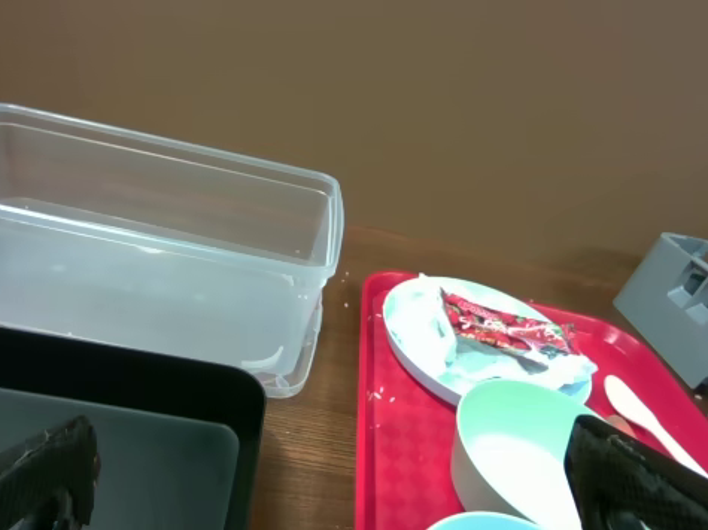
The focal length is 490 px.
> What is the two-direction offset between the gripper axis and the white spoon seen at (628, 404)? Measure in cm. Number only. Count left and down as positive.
-24.8, 20.9
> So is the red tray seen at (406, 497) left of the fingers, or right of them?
right
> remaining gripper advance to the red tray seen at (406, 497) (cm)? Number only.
12.9
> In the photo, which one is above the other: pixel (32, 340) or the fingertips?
pixel (32, 340)
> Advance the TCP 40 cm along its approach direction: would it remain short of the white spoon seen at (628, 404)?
no
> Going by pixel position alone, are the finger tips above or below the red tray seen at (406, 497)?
above
